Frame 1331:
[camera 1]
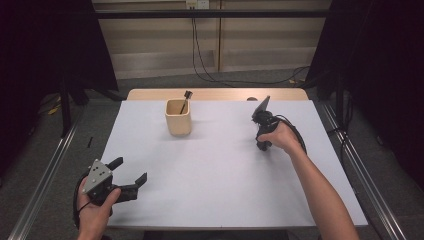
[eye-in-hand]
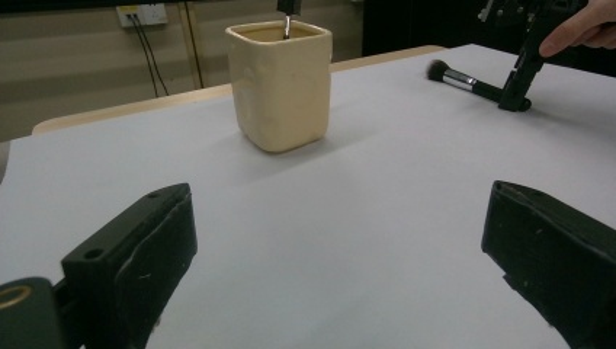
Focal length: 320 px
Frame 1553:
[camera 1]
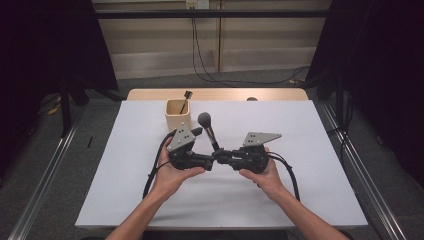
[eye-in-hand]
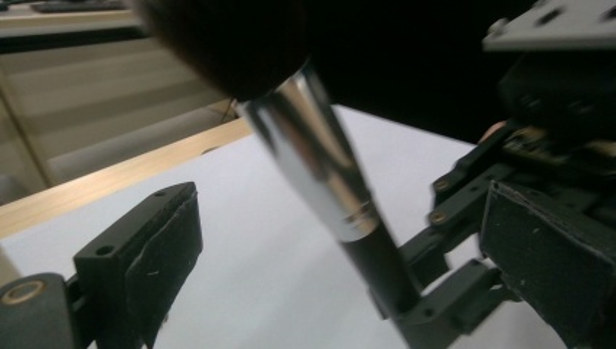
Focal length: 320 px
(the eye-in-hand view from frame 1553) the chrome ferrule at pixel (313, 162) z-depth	6.4 cm
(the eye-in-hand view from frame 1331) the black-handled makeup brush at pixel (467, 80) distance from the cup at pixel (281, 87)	31.5 cm
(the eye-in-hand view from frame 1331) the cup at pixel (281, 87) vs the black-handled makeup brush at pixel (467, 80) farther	The black-handled makeup brush
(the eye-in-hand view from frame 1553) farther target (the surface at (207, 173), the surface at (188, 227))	The surface at (207, 173)
